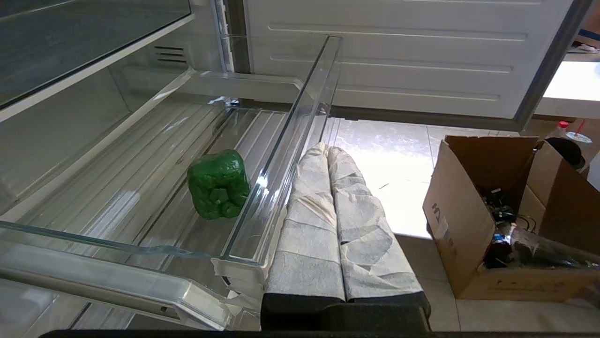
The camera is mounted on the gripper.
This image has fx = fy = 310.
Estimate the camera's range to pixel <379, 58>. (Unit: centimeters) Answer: Around 51.5cm
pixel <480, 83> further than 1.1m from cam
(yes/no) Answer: No
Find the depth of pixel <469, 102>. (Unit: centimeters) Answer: Around 54.1cm
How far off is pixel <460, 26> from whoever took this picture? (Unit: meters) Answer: Around 0.469m
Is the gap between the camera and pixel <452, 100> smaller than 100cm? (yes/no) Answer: Yes
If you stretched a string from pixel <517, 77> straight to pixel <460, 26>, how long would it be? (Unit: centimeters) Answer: Around 13.5cm
